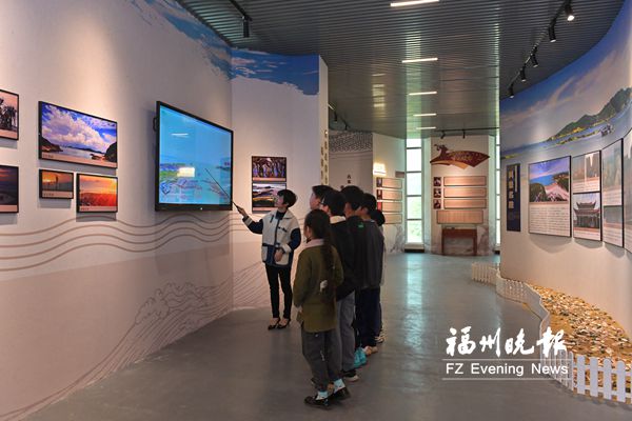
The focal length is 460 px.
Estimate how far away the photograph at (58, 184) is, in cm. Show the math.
Opposite edges: (38, 184), (74, 184)
Actual size ≈ 25.4 cm
Size in pixels = 74 - 38 = 36 px
Depth = focal length · actual size / size in pixels = 460 · 25.4 / 36 = 324.6 cm
